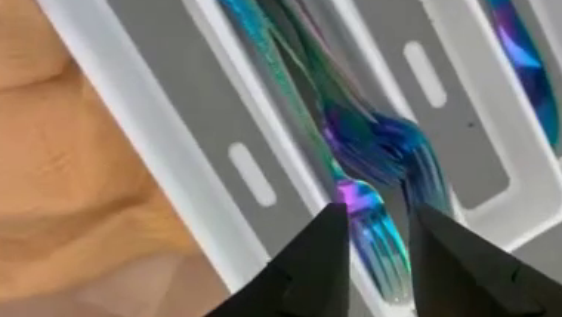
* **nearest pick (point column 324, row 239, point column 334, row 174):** point column 324, row 239
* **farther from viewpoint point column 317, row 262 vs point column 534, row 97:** point column 534, row 97
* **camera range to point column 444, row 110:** 29.5 centimeters
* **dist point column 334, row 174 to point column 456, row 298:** 21.1 centimeters
